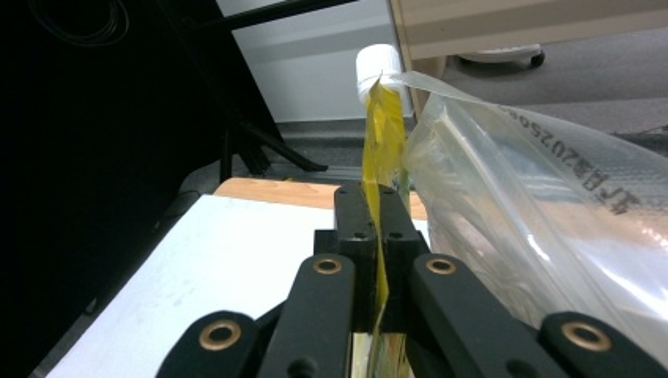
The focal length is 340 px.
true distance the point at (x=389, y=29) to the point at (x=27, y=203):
136 cm
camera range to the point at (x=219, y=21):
114 cm
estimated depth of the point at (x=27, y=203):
110 cm
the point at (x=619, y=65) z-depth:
135 cm
